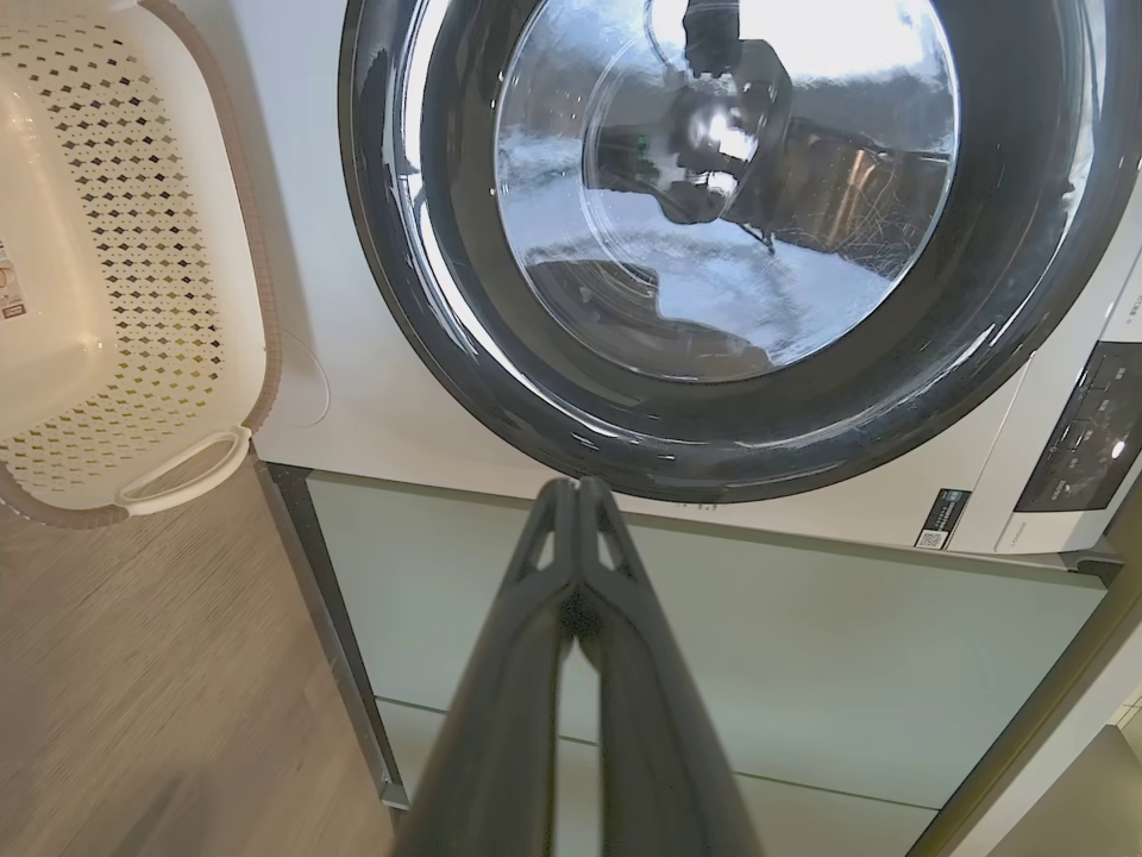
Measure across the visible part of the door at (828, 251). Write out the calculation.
Physical size ≈ 47.0 cm
Edges: (364, 251), (1103, 251)
Size in the image = 1103 − 364 = 739 px
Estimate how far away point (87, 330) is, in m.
0.442
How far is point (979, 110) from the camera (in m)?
0.338
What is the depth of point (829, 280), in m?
0.418
